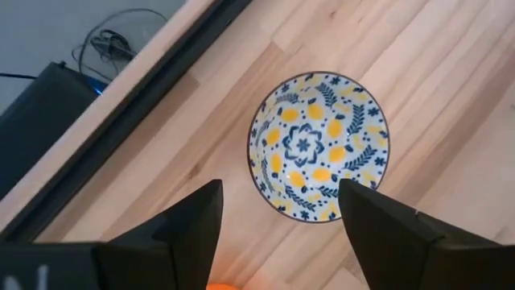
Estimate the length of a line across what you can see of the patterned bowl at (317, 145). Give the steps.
Actual span ~ 12.0 cm
Edge pixels: (259, 191), (374, 99)
Apparent span = sqrt((374 - 259)**2 + (191 - 99)**2) = 147 px
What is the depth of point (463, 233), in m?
0.06
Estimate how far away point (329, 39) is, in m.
0.26
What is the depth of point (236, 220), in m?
0.26
